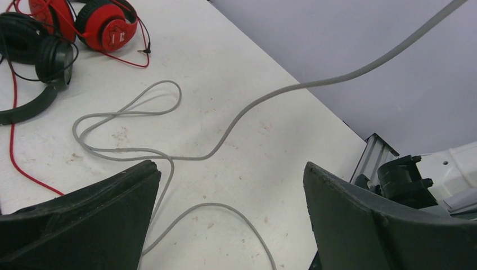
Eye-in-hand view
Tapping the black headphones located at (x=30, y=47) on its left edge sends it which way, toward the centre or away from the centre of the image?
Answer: toward the centre
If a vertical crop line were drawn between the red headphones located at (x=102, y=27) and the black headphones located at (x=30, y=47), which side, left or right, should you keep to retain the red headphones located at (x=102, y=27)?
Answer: right
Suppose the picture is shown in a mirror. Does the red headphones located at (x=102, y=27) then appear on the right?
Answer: yes
